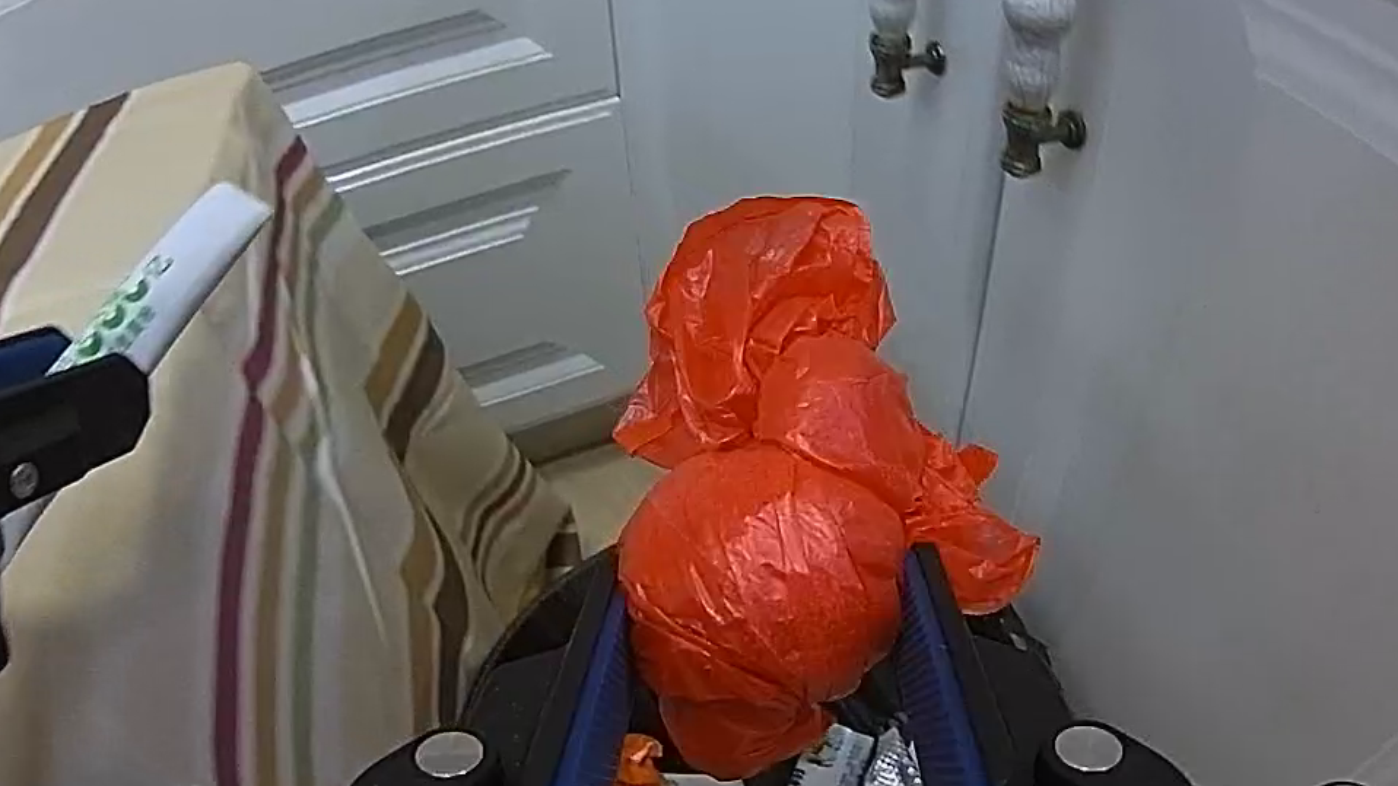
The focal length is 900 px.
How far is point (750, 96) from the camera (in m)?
0.529
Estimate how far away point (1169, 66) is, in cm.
23.3
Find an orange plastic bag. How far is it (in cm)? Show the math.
Position in the image: (756, 556)
Endpoints: (663, 709), (841, 474)
Size in the image = √((841 − 663)² + (709 − 474)²) = 295 px
True size ≈ 3.7 cm
Distance from the camera = focal length × true size ÷ size in the image = 900 × 3.7 ÷ 295 = 11.3 cm
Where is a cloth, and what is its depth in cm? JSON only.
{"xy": [279, 589], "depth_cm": 23.7}
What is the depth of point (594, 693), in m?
0.087
